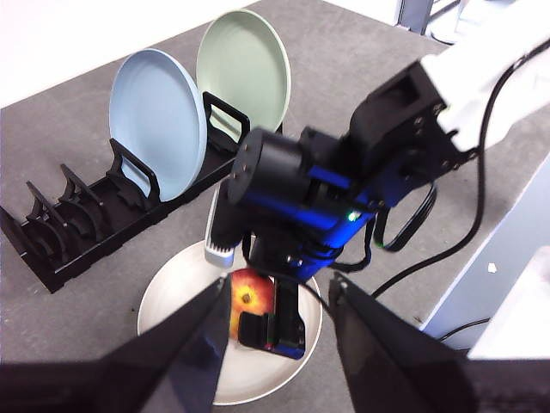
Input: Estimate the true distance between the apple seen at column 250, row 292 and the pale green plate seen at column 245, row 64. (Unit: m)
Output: 0.358
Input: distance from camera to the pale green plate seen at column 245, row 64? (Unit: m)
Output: 0.598
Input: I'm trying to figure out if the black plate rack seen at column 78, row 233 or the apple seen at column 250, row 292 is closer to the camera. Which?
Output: apple
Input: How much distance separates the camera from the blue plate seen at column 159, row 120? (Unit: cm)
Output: 54.0
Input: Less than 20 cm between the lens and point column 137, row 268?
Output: No.
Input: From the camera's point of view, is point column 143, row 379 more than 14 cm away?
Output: No.
